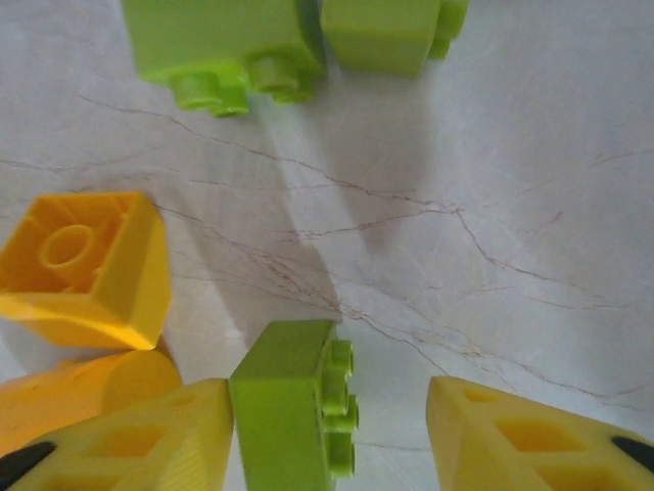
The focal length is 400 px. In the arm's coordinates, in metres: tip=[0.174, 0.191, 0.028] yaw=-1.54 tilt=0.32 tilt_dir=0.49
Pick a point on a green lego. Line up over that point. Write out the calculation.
Green lego: pixel (285, 405)
Where the gripper would land: (328, 398)
Error right in the image ≈ -0.007 m
Error up in the image ≈ 0.004 m
Image right, in the arm's axes = (cos(yaw), sin(yaw)) = (cos(-1.54), sin(-1.54)) = (0.031, -1.000)
Image up, in the arm's axes = (-sin(yaw), cos(yaw)) = (1.000, 0.031)
Move = error right · image right + error up · image up = -0.007 · (0.031, -1.000) + 0.004 · (1.000, 0.031) = (0.004, 0.007) m
Target = tip + move = (0.174, 0.191) + (0.004, 0.007) = (0.178, 0.198) m
Distance to move = √(0.004² + 0.007²) = 0.008 m
Lined up already (within 0.02 m)? 0.008 < 0.02, so yes
